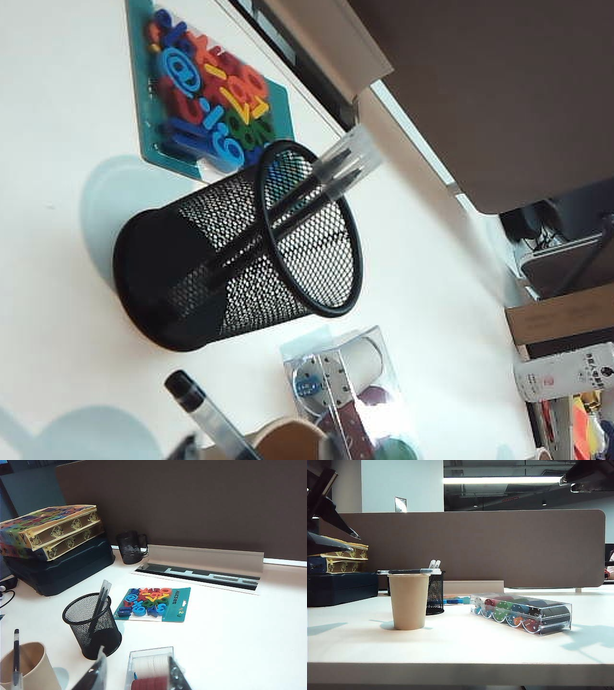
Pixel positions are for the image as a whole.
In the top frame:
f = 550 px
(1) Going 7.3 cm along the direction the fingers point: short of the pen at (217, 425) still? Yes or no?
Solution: No.
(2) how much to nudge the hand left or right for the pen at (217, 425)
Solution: Left: 2.0 cm.
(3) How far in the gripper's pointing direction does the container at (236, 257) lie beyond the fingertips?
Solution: About 14.4 cm.
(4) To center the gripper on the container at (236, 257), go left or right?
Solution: Left.
